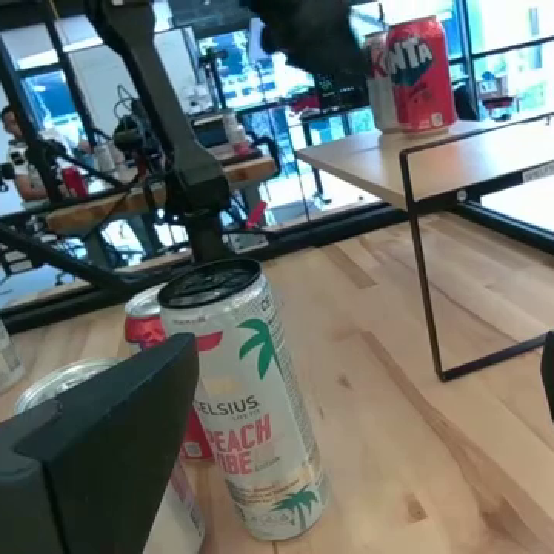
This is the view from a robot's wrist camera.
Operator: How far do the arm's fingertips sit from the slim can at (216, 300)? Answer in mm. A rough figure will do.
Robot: Close to 136 mm.
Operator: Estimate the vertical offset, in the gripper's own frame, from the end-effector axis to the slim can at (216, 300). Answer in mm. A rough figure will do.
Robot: Go 35 mm down.
